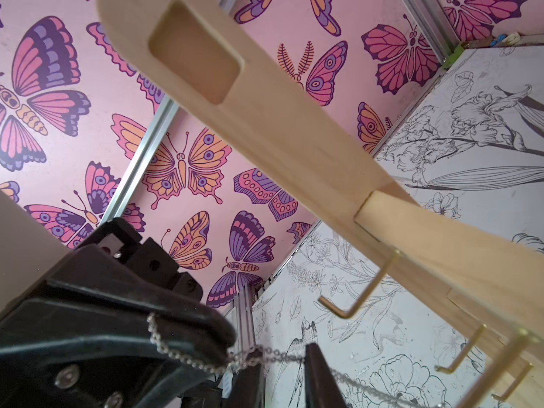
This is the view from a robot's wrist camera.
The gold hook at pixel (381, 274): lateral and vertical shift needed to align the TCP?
Right: 3.4 centimetres, then up: 3.1 centimetres
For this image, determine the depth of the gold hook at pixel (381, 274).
8.9 centimetres
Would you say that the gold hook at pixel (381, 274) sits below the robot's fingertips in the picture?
No
